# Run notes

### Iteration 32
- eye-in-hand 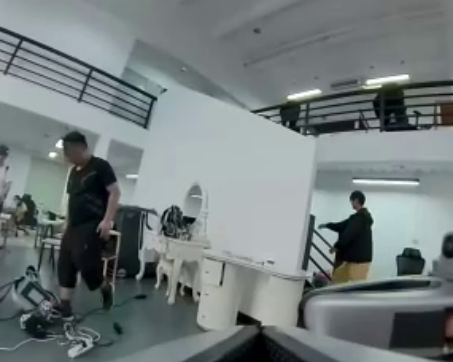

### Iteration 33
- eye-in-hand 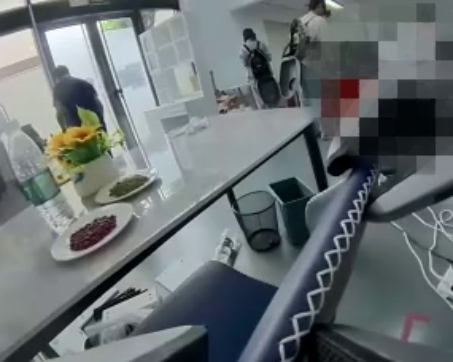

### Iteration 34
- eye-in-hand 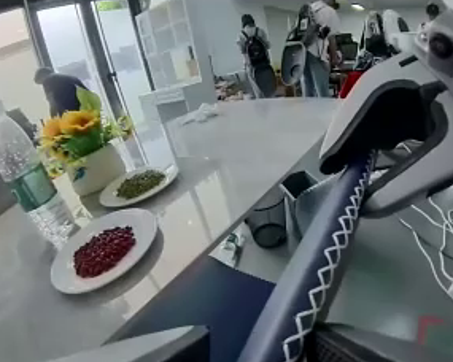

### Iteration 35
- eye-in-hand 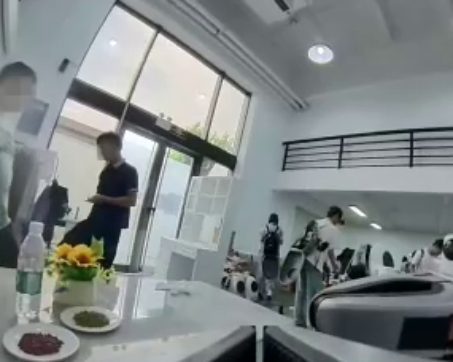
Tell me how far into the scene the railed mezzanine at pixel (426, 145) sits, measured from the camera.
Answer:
12.2 ft.
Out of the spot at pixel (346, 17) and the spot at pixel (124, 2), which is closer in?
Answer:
The spot at pixel (124, 2).
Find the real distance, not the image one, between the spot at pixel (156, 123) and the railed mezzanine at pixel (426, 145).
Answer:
16.7 ft.
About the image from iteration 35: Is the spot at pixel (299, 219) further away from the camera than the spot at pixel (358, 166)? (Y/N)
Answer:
Y.
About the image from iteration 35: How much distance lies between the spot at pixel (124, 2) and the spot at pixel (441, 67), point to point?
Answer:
20.4 ft.
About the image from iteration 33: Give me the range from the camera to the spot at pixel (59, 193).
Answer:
1.4 ft.
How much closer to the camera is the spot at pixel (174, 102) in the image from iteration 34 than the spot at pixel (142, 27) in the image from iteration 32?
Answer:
7.2 ft.
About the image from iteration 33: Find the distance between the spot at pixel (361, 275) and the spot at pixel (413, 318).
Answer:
1.0 ft.
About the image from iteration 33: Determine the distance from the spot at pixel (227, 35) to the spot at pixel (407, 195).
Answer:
18.0 ft.
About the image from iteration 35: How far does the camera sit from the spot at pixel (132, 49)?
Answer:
12.9 ft.
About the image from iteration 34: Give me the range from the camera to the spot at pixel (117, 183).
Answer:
1.5 ft.
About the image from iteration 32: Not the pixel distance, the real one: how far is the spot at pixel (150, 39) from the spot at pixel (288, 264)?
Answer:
19.6 ft.
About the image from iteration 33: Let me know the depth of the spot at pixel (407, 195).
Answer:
0.4 ft.
